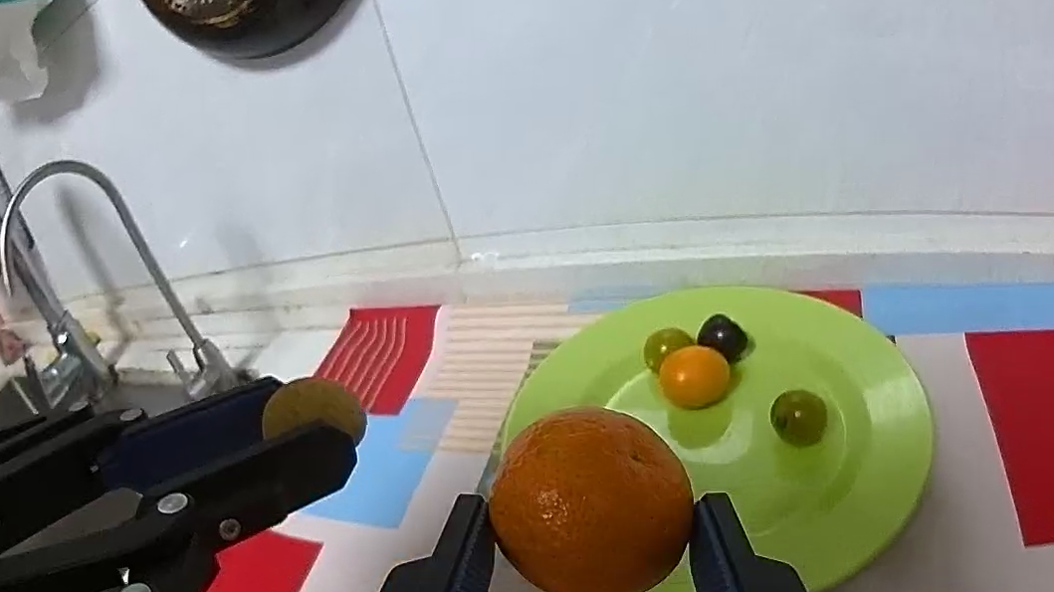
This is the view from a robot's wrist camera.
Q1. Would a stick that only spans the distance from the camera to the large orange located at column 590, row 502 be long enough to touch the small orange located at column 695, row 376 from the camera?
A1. no

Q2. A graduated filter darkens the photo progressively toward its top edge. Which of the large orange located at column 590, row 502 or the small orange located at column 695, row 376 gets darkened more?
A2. the small orange

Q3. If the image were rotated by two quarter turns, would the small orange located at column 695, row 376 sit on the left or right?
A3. left

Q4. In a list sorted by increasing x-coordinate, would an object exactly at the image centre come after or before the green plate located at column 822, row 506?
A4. before

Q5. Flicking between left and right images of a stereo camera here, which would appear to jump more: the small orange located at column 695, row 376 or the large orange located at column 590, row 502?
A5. the large orange

